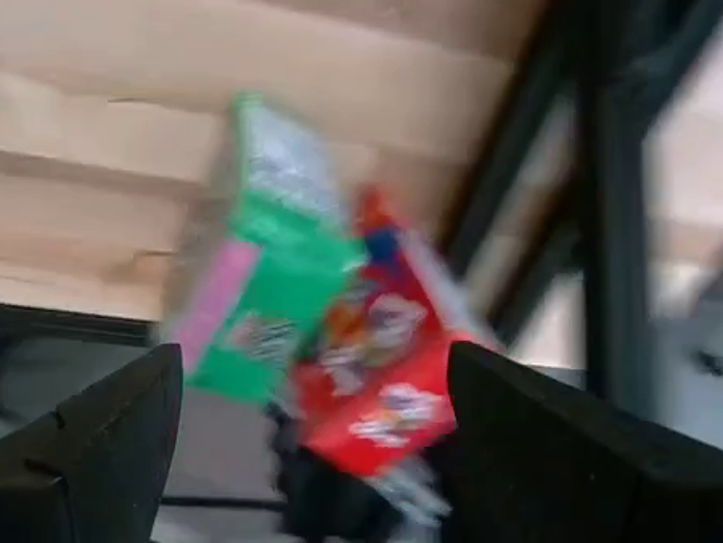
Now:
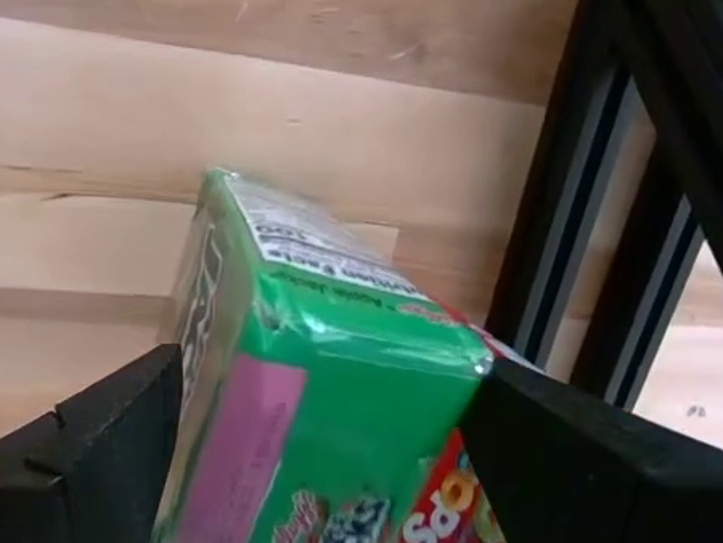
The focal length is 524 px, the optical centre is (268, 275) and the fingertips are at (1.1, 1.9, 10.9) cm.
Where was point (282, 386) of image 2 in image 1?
[245, 255]
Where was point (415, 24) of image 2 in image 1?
out of view
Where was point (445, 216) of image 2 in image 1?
[417, 141]
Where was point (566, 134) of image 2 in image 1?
[520, 89]
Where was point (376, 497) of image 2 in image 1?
[292, 320]
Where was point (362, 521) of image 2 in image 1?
[284, 330]
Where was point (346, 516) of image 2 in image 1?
[275, 327]
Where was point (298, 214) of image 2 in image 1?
[289, 146]
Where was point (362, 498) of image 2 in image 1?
[284, 319]
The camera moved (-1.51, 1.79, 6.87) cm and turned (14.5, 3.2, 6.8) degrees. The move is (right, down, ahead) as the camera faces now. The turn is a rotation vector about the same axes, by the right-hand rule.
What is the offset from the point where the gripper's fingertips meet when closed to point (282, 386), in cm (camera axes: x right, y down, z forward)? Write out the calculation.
In image 1: (245, 255)
Lens distortion: small
Without the rotation = (245, 255) rotated by (-14.5, -3.2, -6.8) degrees = (220, 394)
Shift in x = 220 - 282 = -62 px
Pixels from centre = 220 - 268 = -48 px
Depth = (focal length * move right - pixels from centre * move ahead) / shift = (524 * (-1.51) - (-48) * 6.87) / (-62) = (-791.24 - (-329.76)) / (-62) = -461.48 / (-62) = 7.4 cm
Right of the camera = (x - centre x) * depth / focal length = (282 - 268) * 7.4 / 524 = 0.2 cm
Down from the camera = (y - centre y) * depth / focal length = (386 - 275) * 7.4 / 524 = 1.6 cm
Offset = (right, down, depth) - fingertips = (0.2, 1.6, 7.4) - (1.1, 1.9, 10.9) = (-0.9, -0.3, -3.5) cm
Is that point where the fingertips would close? maybe
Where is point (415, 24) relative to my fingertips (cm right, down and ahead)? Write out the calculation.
In image 1: out of view, so can't triangulate
Depth ~ 17.8 cm
Right of the camera = (x - centre x) * depth / focal length = (415 - 268) * 17.8 / 524 = 5.0 cm
Down from the camera = (y - centre y) * depth / focal length = (24 - 275) * 17.8 / 524 = -8.5 cm
Offset = (right, down, depth) - fingertips = (5.0, -8.5, 17.8) - (1.1, 1.9, 10.9) = (3.9, -10.4, 6.9) cm
Is that point where the fingertips would close? no
